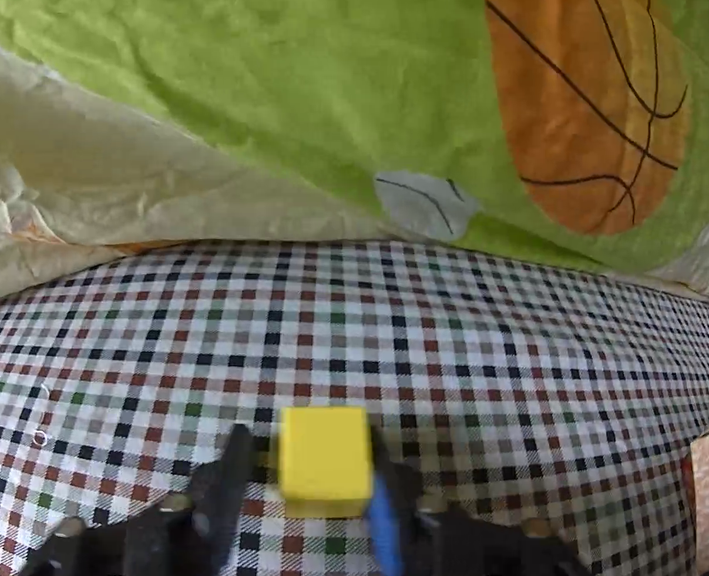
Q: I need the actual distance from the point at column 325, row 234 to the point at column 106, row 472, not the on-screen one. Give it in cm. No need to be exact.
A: Approx. 16cm
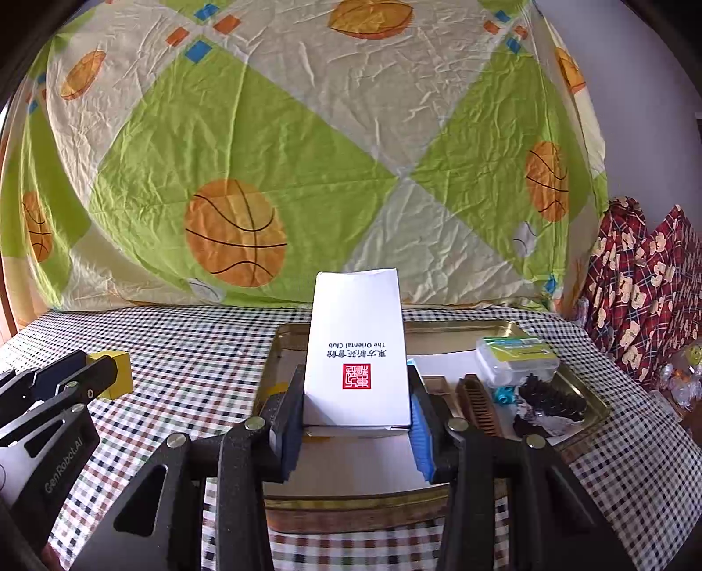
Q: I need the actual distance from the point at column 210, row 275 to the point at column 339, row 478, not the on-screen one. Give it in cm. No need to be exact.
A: Approx. 33cm
